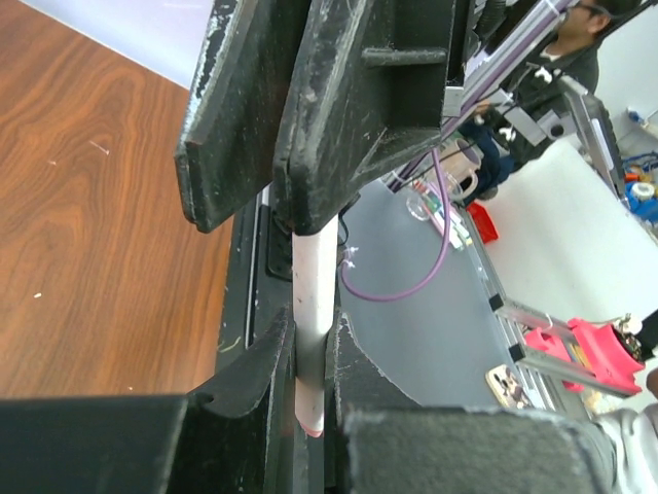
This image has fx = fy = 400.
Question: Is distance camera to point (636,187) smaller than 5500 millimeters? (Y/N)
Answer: Y

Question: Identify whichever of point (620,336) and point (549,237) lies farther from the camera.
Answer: point (549,237)

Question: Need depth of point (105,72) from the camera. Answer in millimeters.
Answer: 564

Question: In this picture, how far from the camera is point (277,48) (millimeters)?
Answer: 81

